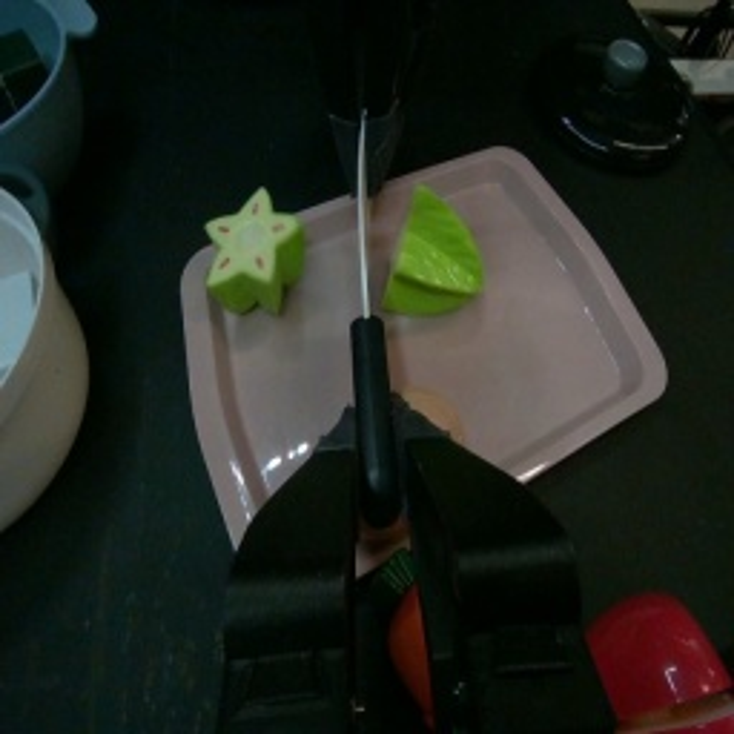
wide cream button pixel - not visible
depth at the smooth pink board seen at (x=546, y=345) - 23.9 cm
